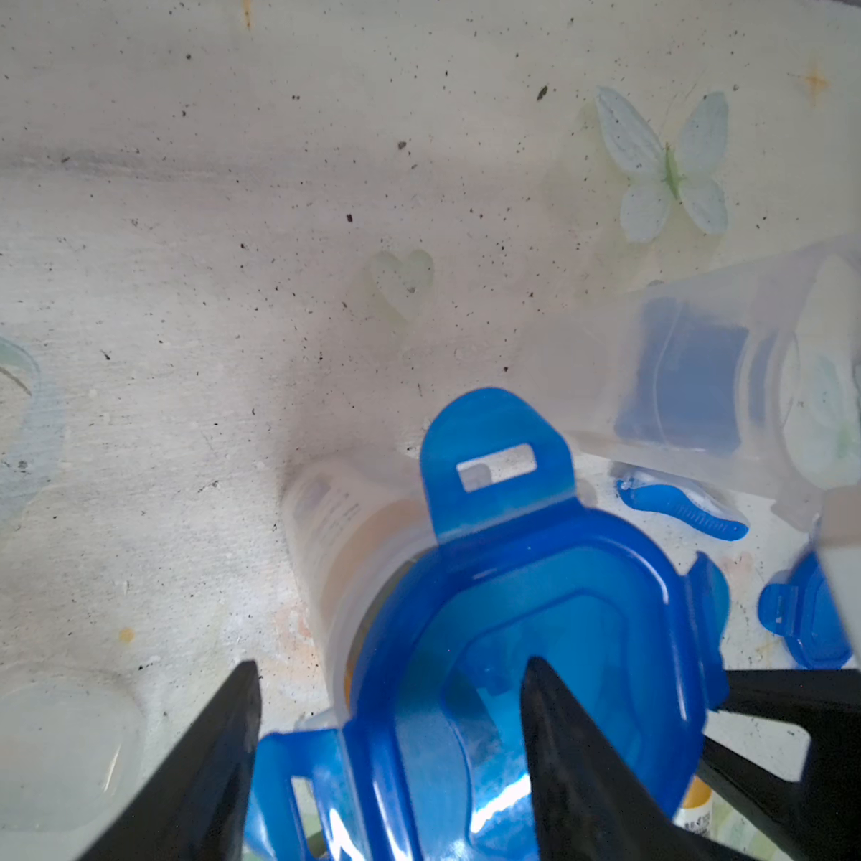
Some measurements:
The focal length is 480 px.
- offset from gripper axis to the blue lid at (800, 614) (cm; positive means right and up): (29.0, -18.6)
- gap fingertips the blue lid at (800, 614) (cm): 39.1
